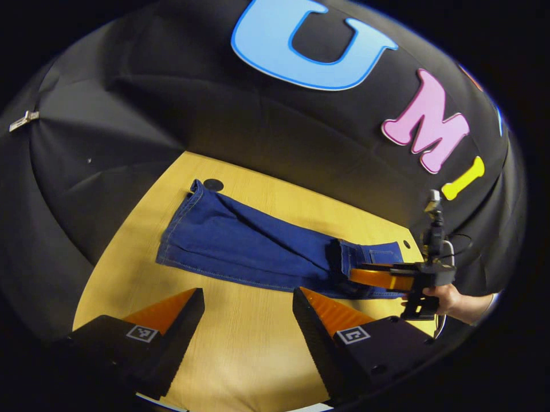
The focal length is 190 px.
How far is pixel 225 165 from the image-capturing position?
57.3 cm

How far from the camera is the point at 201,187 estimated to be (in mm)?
355

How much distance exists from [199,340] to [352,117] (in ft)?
1.934

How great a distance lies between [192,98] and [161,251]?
1.307ft

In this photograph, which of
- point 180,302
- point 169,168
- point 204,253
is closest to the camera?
point 180,302

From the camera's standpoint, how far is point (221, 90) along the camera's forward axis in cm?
32.9

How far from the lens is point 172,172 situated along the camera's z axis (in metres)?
0.455

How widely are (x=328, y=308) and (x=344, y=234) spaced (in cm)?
47.9

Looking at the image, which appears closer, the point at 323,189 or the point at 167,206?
the point at 167,206

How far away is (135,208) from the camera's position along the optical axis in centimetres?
32.2

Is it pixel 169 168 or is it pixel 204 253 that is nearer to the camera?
pixel 204 253

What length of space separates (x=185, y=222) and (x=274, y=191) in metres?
0.297

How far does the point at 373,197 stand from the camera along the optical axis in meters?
0.617

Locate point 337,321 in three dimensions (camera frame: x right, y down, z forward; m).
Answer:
(0.040, 0.079, 0.087)

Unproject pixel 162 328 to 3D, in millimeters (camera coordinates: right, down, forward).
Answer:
(-59, 76, 64)

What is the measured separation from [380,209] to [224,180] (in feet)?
2.006

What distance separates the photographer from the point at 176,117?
390 millimetres

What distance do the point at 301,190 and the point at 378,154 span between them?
293mm

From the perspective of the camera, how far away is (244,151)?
513mm

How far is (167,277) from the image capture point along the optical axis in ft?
0.829

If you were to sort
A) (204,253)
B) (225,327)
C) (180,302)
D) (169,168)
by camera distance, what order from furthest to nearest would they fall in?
(169,168)
(204,253)
(225,327)
(180,302)

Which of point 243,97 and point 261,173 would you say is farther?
point 261,173

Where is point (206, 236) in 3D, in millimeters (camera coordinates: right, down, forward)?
(-135, 68, 345)
